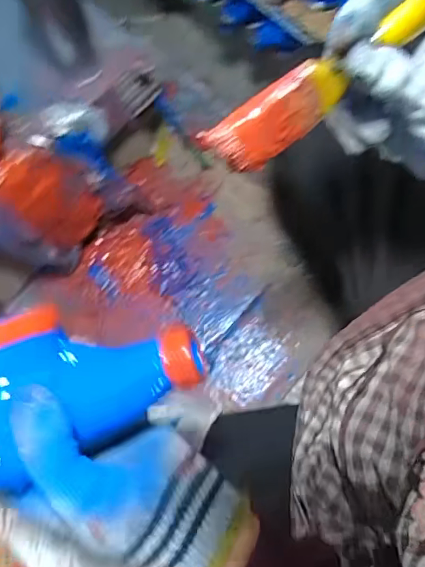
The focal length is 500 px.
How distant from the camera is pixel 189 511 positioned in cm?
24.7

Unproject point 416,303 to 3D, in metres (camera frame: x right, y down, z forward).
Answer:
(0.206, 0.021, 0.486)

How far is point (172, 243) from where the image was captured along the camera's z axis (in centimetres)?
88.1

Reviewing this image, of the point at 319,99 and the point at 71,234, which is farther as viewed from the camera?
the point at 71,234

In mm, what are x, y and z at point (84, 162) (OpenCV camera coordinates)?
(-171, -160, 694)

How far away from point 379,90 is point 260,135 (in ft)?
0.220

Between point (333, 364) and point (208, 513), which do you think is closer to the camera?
point (208, 513)

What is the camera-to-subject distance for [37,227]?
2.296ft

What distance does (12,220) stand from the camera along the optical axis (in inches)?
26.28

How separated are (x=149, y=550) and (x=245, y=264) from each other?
0.659 m

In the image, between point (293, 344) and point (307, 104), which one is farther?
point (293, 344)

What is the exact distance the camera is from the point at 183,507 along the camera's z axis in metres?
0.247

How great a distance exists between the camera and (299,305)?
0.813m

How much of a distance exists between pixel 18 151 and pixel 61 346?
1.499 ft

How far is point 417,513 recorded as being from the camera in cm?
26.4

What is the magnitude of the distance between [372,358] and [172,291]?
459 mm

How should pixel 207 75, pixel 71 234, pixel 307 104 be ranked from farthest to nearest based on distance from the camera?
1. pixel 207 75
2. pixel 71 234
3. pixel 307 104

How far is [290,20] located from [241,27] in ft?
0.434

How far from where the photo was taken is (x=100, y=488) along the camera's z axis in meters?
0.233

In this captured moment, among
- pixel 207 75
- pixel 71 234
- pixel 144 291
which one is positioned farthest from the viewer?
pixel 207 75

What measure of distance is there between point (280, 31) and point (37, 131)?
1.325 feet

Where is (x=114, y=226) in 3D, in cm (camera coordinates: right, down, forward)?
(-16.7, -9.7, 88.1)

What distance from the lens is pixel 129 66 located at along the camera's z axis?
27.60 inches
